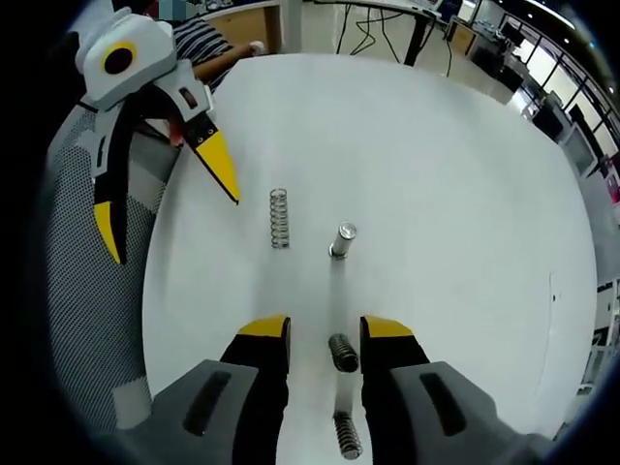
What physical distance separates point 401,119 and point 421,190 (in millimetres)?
115

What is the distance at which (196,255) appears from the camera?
0.17 m

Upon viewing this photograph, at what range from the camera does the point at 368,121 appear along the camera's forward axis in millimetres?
232

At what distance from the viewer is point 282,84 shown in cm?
26.1

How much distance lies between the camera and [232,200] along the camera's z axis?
0.434ft

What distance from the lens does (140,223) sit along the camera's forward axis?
0.595 feet

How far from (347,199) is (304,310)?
10.8 centimetres

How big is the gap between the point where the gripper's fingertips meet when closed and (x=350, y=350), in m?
0.03

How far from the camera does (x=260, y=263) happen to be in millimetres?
170

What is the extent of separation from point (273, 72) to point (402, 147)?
0.857 feet

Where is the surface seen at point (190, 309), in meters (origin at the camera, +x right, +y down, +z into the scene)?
(-0.118, 0.074, 0.153)

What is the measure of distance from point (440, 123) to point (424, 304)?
25.9 cm

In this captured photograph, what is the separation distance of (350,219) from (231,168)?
0.11m

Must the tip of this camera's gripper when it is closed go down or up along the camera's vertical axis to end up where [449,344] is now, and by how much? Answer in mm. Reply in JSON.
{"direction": "down", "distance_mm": 48}

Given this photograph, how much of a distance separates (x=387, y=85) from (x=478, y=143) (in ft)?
0.58

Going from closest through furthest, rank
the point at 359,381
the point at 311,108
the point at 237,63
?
the point at 359,381, the point at 311,108, the point at 237,63

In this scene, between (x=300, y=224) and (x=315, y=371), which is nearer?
(x=315, y=371)

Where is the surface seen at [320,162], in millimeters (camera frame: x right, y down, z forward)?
(2, -70, 206)

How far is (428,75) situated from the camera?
302 mm

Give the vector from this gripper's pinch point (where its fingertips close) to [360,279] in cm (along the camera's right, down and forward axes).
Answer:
(3.2, -2.0, 4.2)

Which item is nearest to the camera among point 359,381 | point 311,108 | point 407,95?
point 359,381

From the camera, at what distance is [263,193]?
0.19 meters

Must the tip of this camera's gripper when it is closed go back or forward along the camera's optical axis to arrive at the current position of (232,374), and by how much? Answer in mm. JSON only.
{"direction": "back", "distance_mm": 71}

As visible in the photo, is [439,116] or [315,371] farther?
[439,116]

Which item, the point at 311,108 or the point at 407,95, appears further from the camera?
the point at 407,95

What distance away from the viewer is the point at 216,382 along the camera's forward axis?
1.87 inches

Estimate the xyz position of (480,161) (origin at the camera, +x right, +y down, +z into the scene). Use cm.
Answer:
(24.1, -10.1, 22.1)
